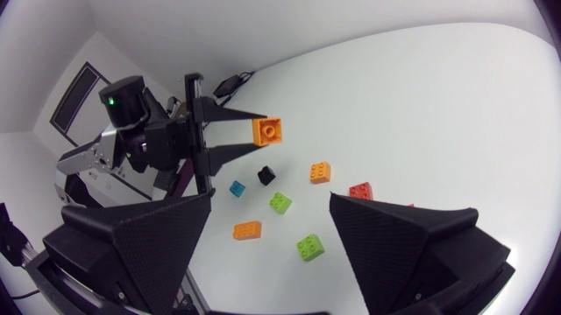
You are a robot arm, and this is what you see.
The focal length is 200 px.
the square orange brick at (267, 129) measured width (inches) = 1.4
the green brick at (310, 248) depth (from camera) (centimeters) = 26.1
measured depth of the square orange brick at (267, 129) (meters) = 0.249
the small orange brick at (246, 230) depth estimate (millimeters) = 371
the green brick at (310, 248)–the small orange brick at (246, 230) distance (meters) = 0.155
